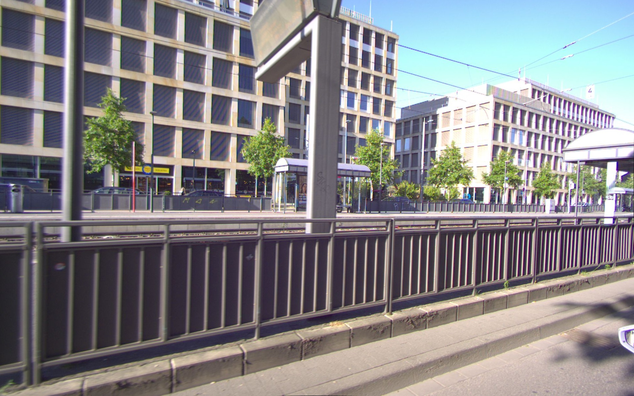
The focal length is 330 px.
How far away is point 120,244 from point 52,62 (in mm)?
7781

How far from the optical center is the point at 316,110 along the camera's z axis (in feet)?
9.96

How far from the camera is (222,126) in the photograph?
34662mm

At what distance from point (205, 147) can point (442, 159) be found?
29780 millimetres

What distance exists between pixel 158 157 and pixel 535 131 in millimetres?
70179

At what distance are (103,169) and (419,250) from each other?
3363 cm

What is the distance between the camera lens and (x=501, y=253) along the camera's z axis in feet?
14.7

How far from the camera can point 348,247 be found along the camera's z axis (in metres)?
3.12

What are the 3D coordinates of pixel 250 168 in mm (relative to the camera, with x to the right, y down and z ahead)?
(-6290, -2853, 29781)

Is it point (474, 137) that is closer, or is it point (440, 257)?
point (440, 257)

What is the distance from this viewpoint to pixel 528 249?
4801 millimetres

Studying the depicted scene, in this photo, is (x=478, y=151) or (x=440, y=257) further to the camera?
(x=478, y=151)

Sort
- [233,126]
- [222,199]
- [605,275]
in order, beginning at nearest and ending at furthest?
[605,275] → [222,199] → [233,126]

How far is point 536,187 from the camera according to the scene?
5750 centimetres

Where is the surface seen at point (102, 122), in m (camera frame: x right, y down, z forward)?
(-15.70, -5.43, 23.57)

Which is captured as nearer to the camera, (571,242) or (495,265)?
(495,265)

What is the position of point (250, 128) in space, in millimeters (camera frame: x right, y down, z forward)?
(-7684, -7742, 36191)

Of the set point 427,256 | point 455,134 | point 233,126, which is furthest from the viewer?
point 455,134

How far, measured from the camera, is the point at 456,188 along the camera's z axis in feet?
193

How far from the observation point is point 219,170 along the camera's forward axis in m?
40.4

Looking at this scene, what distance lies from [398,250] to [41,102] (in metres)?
34.8

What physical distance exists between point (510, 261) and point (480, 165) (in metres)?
62.0

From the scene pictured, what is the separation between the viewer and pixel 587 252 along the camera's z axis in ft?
19.0
